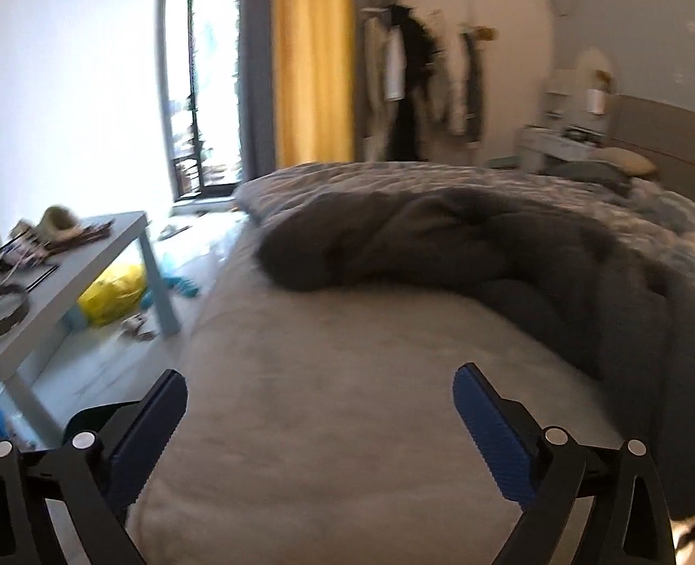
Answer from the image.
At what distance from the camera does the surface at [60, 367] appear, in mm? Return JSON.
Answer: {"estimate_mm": 864}
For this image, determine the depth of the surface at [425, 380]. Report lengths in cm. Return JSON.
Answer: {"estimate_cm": 37.3}
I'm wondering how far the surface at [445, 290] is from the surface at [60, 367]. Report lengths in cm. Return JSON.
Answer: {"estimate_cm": 130.2}
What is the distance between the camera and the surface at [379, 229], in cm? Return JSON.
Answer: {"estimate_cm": 51.6}
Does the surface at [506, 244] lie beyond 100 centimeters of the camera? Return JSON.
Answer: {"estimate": false}
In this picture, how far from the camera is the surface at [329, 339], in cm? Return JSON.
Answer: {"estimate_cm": 43.5}
